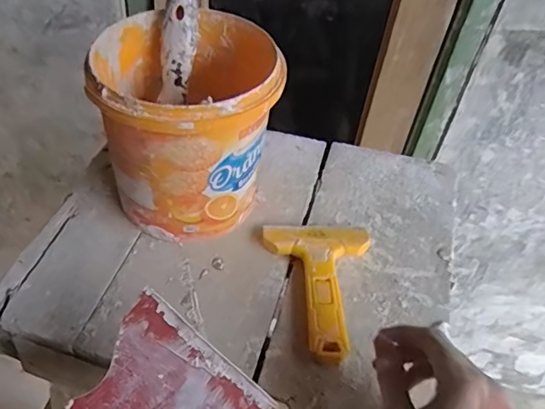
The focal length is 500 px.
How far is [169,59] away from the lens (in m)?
0.470

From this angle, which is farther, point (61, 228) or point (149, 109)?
point (61, 228)

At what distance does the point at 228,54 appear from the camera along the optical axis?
0.497 metres

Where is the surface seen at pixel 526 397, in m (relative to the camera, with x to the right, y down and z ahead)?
(0.614, 0.476, 1.287)

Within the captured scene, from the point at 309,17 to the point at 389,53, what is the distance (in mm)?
119

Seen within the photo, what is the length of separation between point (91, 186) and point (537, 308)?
93.1 centimetres

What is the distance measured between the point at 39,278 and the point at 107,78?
196 millimetres

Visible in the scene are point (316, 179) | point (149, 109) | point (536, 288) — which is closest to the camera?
point (149, 109)

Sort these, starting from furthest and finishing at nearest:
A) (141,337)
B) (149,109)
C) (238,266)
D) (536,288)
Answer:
(536,288)
(238,266)
(149,109)
(141,337)

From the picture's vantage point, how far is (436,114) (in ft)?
2.579

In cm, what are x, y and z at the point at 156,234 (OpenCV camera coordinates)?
(-11.4, 3.0, 48.0)

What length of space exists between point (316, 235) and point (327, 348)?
0.399 feet

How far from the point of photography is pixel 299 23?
0.717 meters

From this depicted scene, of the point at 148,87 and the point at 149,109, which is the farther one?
the point at 148,87

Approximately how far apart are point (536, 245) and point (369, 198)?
0.531 metres

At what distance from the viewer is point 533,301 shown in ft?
3.462

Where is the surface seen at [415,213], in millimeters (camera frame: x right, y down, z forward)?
(145, 10, 543)

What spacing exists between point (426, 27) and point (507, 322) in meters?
0.691

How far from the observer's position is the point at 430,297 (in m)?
0.465

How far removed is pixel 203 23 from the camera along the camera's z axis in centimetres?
49.0

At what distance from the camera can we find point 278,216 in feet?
1.734

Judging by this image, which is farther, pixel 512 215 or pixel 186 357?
pixel 512 215

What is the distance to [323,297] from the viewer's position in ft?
1.452
